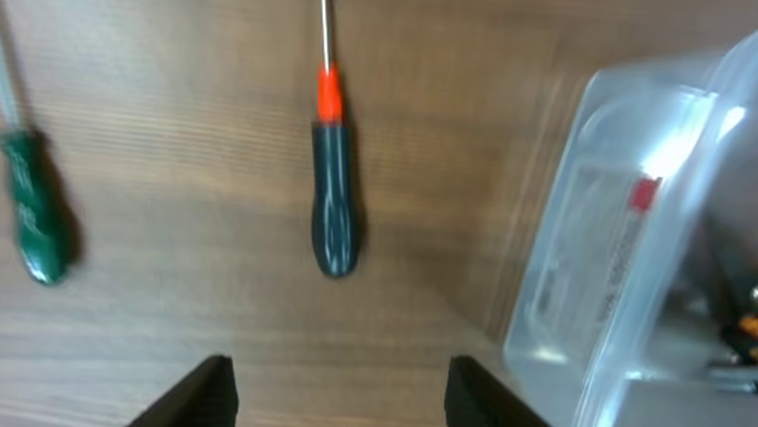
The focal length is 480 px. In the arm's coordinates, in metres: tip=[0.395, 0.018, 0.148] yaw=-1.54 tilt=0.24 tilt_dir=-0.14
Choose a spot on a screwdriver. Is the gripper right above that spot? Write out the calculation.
Screwdriver: at (333, 207)
Where the gripper would land: (331, 214)
Gap right in the image: about 0.001 m
Gap up in the image: about 0.004 m
Image right, in the arm's axes = (cos(yaw), sin(yaw)) = (cos(-1.54), sin(-1.54)) = (0.031, -1.000)
Image up, in the arm's axes = (-sin(yaw), cos(yaw)) = (1.000, 0.031)
Move = gap right * image right + gap up * image up = 0.001 * (0.031, -1.000) + 0.004 * (1.000, 0.031) = (0.004, -0.001) m
Goal = tip + move = (0.395, 0.018) + (0.004, -0.001) = (0.399, 0.017) m
Distance to move = sqrt(0.004^2 + (-0.001)^2) = 0.004 m
Lined up (within 0.02 m)? 0.004 < 0.02, so yes
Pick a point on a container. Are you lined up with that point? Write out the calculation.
Container: at (693, 152)
Where the gripper would land: (331, 214)
Gap right in the image: about 0.187 m
Gap up in the image: about 0.029 m
Image right, in the arm's axes = (cos(yaw), sin(yaw)) = (cos(-1.54), sin(-1.54)) = (0.031, -1.000)
Image up, in the arm's axes = (-sin(yaw), cos(yaw)) = (1.000, 0.031)
Move = gap right * image right + gap up * image up = 0.187 * (0.031, -1.000) + 0.029 * (1.000, 0.031) = (0.035, -0.186) m
Goal = tip + move = (0.395, 0.018) + (0.035, -0.186) = (0.430, -0.168) m
Distance to move = sqrt(0.035^2 + (-0.186)^2) = 0.189 m
Lined up (within 0.02 m)? 0.189 >= 0.02, so no
